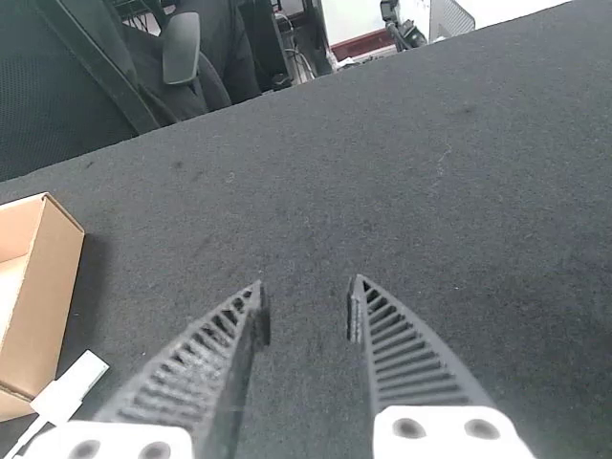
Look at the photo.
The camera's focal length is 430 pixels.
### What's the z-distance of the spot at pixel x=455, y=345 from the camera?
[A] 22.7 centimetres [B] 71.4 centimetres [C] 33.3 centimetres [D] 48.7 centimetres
A

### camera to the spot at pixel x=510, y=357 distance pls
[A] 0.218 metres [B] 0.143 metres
A

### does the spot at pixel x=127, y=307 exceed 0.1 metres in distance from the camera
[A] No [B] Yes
B

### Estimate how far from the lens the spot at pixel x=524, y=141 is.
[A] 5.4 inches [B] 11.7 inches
B

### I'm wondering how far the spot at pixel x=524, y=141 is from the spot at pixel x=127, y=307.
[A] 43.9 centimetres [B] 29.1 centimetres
B

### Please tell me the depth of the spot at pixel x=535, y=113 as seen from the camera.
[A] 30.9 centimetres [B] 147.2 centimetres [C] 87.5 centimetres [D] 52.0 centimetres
A

